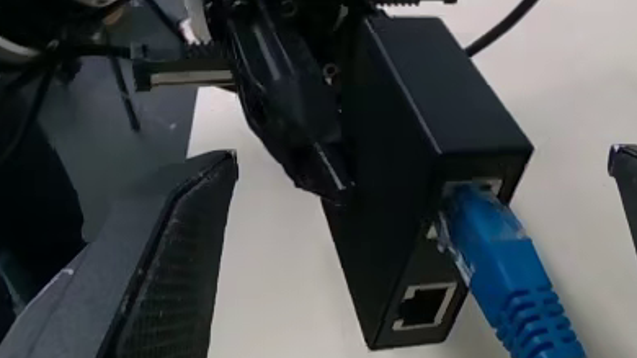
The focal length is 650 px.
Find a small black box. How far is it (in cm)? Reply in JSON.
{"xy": [427, 126], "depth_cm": 11.7}
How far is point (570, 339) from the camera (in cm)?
8.3
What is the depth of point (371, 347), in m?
0.143
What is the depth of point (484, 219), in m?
0.106
